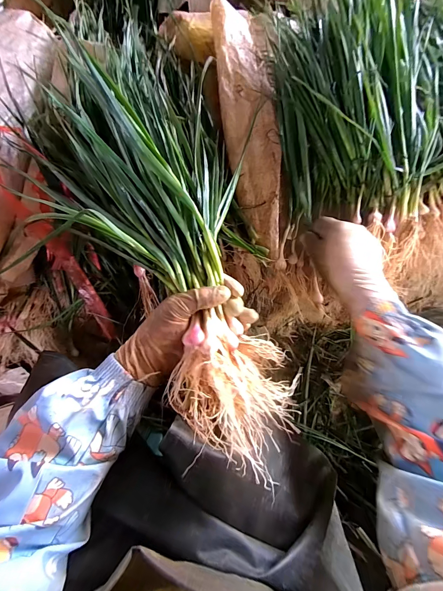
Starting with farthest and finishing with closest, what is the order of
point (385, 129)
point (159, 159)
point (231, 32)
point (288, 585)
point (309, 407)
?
point (309, 407) > point (231, 32) > point (385, 129) > point (159, 159) > point (288, 585)

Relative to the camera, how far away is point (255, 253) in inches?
14.98

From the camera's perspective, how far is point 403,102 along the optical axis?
37.4 cm

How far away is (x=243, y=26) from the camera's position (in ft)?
1.59

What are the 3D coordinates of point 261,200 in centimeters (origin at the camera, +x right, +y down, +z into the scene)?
(5.6, -13.8, 40.8)

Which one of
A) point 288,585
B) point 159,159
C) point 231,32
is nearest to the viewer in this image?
point 288,585

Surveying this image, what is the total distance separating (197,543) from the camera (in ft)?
0.81

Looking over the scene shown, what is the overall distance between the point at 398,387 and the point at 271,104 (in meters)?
0.42

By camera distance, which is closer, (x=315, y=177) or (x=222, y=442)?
(x=222, y=442)

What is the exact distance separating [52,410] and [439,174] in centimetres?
57.6

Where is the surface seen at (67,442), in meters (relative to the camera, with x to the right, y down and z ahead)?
(-0.132, 0.124, 0.247)

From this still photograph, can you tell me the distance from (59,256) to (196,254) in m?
0.23

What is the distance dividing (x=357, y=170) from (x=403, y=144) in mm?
64

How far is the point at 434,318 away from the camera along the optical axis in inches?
29.34

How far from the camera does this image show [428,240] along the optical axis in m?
0.43

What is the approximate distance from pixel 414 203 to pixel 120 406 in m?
0.44

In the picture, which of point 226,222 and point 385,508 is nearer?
point 385,508

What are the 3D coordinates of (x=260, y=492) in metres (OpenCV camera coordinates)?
(0.033, 0.170, 0.261)

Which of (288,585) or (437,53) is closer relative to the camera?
(288,585)

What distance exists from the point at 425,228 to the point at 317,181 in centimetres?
17.2

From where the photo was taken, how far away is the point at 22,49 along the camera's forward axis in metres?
0.47

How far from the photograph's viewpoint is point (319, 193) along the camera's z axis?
0.42 m

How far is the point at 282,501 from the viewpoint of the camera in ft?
0.89
